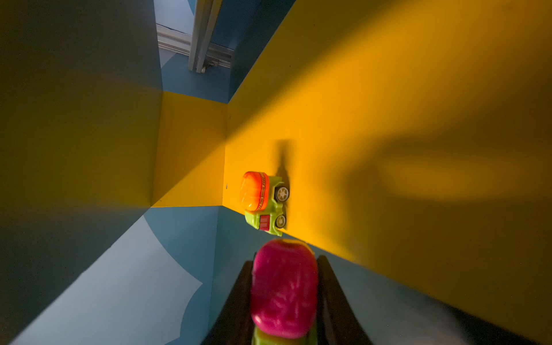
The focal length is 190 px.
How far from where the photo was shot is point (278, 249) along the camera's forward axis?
7.7cm

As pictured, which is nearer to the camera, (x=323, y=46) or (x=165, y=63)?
(x=323, y=46)

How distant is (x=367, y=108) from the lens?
0.10 m

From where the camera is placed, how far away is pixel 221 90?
0.51 m

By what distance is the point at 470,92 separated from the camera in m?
0.06

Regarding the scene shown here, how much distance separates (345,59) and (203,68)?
1.532 feet

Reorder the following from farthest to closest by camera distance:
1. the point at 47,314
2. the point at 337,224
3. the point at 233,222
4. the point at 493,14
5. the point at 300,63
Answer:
1. the point at 47,314
2. the point at 233,222
3. the point at 300,63
4. the point at 337,224
5. the point at 493,14

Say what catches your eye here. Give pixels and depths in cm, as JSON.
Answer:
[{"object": "pink-topped car", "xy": [284, 289], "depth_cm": 7.1}, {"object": "orange-topped car", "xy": [259, 197], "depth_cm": 15.3}]

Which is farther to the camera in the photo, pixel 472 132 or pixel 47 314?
pixel 47 314

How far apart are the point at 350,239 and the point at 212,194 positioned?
1.051 ft

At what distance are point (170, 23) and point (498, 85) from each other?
0.55 meters

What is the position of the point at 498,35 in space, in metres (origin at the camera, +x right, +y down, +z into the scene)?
(0.067, -0.036, 0.058)

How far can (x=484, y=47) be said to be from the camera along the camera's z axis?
61 millimetres

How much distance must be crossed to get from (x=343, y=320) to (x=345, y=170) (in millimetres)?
67

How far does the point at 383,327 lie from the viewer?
3.77 inches

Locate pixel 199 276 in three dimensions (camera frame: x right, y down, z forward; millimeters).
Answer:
(-200, 276, 499)

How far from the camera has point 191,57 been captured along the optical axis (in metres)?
0.44

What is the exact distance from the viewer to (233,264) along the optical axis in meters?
0.31
